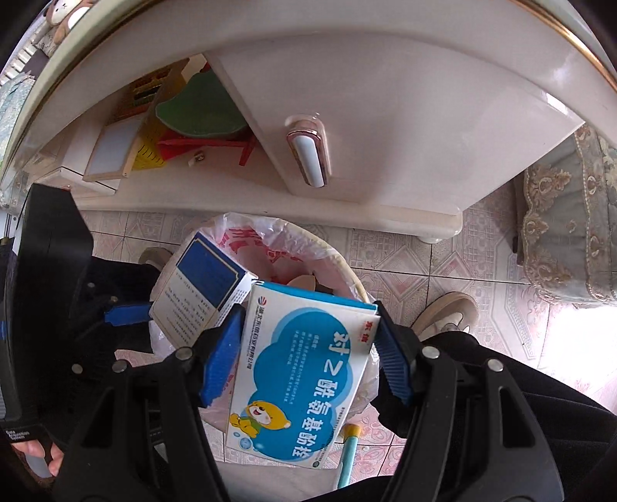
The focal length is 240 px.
Can you see whether the surface at <339, 302> or the surface at <212, 183> is farther from the camera? Tell me briefly.
=> The farther one is the surface at <212, 183>.
How far off is the surface at <240, 211> from whoever took this picture? Tell me briefly.
=> 38.5 centimeters or so.
does the surface at <184, 309> sit closer to the lens than the surface at <286, 349> does
=> nope
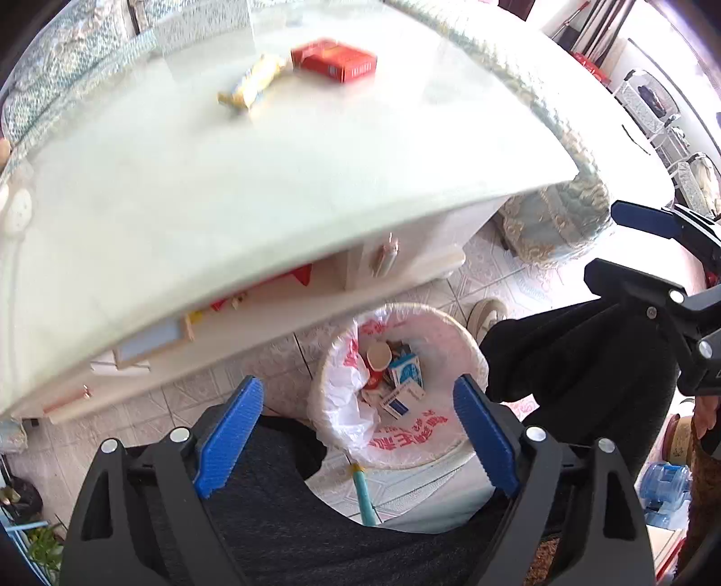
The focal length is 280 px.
Can you see whether the surface at <196, 343> or the surface at <155, 347> is farther from the camera? Tell me briefly.
=> The farther one is the surface at <196, 343>.
How far off is the surface at <320, 95> from whoever took this picture? Tell me briefly.
=> 22.6 centimeters or so.
does the surface at <431, 151> sit closer to the lens than the surface at <494, 398> does
=> yep
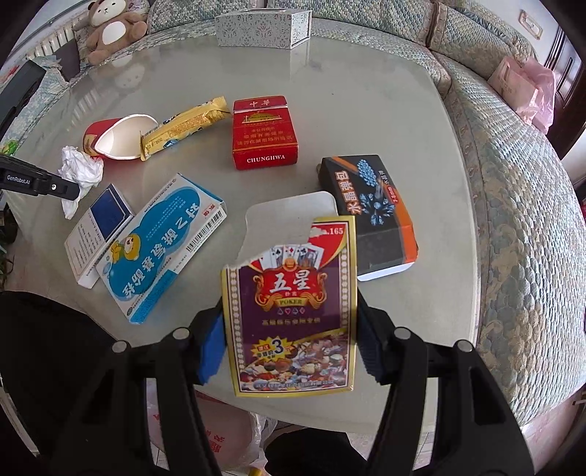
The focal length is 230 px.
Can you see whether the surface at <466, 318> or the surface at <461, 113> is farther from the camera? Tell me briefly.
=> The farther one is the surface at <461, 113>.
How far off is the surface at <360, 311> from whoever took this picture? Tell me briefly.
=> 9.2 centimeters or so.
does the surface at <441, 110> sit closer to the lens than the surface at <307, 125> does
=> nope
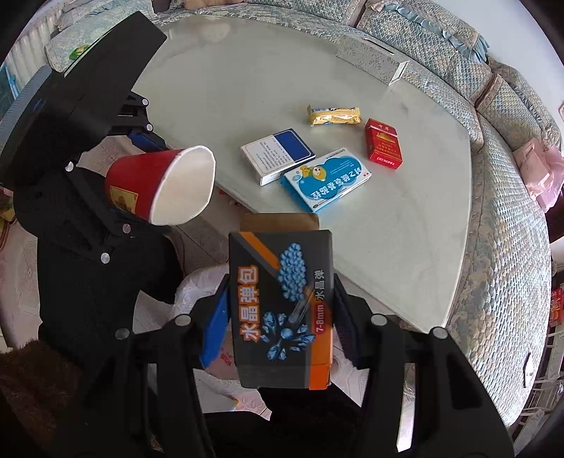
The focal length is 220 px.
Can you see whether the surface at <115, 179> or the surface at <224, 52> is farther from the camera? Tell me briefly.
=> The farther one is the surface at <224, 52>.
How far off is the surface at <253, 288> from whoever took this picture? Tell me briefly.
=> 9.8 centimeters or so.
does the surface at <374, 63> sit closer to the lens than the surface at <333, 158> does
=> nope
